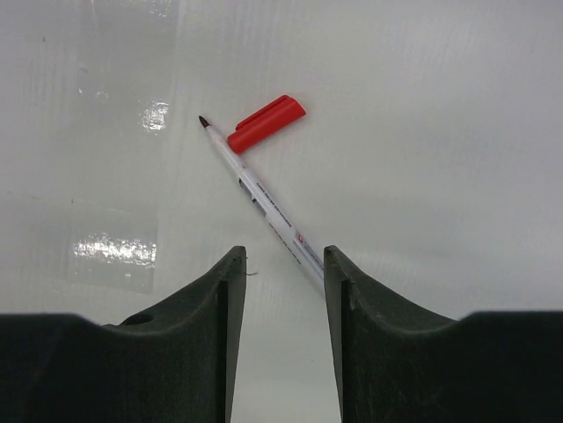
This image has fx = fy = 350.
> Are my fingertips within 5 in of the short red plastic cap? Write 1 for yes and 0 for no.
1
